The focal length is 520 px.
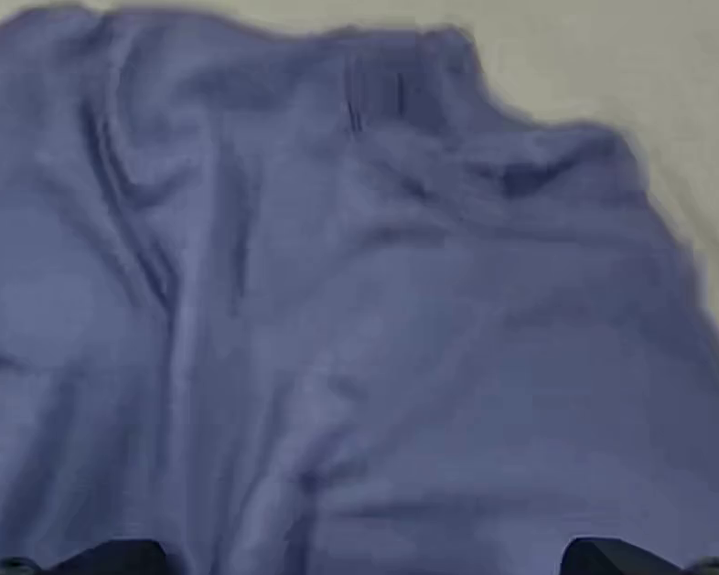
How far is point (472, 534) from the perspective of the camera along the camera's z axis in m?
0.127

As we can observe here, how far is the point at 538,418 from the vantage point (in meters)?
0.145

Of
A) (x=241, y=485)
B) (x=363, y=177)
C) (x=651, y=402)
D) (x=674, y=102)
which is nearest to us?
(x=241, y=485)

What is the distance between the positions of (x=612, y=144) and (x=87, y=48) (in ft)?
0.783

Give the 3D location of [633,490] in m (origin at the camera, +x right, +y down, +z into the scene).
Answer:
(0.083, 0.061, 0.136)

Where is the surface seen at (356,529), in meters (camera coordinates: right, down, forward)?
(-0.001, 0.063, 0.127)

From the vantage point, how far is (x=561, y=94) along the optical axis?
23.4cm

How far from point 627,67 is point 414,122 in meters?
0.161

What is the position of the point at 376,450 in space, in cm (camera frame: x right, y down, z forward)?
(0.5, 4.4, 13.6)

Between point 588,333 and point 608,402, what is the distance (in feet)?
0.080

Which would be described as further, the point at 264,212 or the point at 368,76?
the point at 368,76

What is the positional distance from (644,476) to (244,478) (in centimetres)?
11.9

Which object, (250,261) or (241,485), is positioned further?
(250,261)

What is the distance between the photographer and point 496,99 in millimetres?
224

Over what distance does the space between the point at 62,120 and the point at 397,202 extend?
140mm

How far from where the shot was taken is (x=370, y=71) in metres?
0.202

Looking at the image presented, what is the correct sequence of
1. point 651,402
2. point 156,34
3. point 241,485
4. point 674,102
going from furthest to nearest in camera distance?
point 674,102 > point 156,34 > point 651,402 > point 241,485

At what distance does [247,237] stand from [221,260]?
0.52 inches

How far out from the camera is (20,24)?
0.226 m

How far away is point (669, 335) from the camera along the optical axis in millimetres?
164

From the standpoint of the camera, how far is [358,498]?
0.426 ft

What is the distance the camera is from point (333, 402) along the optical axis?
0.140 meters

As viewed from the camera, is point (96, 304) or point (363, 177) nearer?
point (96, 304)
